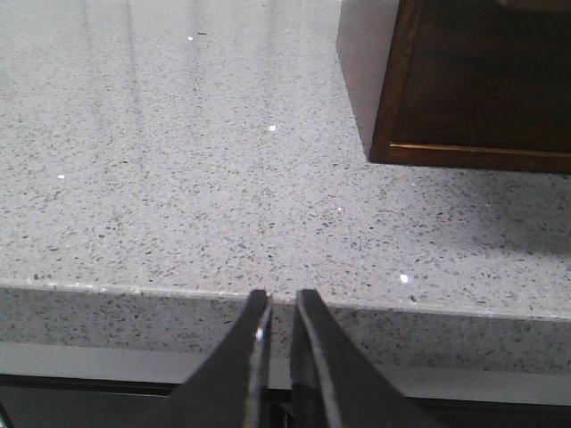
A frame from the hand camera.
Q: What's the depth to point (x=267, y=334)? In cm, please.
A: 9.0 centimeters
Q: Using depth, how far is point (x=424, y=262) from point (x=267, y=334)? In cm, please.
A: 14.5 centimeters
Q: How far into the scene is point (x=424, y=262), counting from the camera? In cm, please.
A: 21.6 centimeters
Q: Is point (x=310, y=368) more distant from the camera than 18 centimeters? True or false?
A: False
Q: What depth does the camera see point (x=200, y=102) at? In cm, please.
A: 35.4 centimeters
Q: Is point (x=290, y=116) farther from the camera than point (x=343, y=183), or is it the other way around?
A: Point (x=290, y=116)
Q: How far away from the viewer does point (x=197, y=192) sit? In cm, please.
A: 25.4 centimeters
